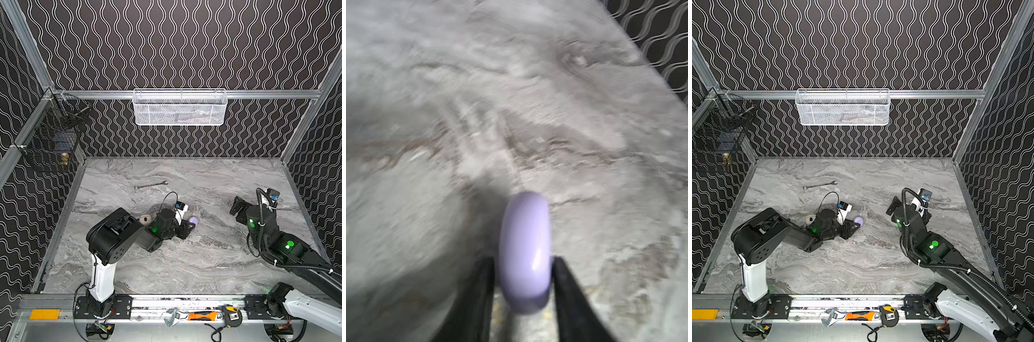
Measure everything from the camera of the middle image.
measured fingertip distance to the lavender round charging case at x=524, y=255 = 30 millimetres.
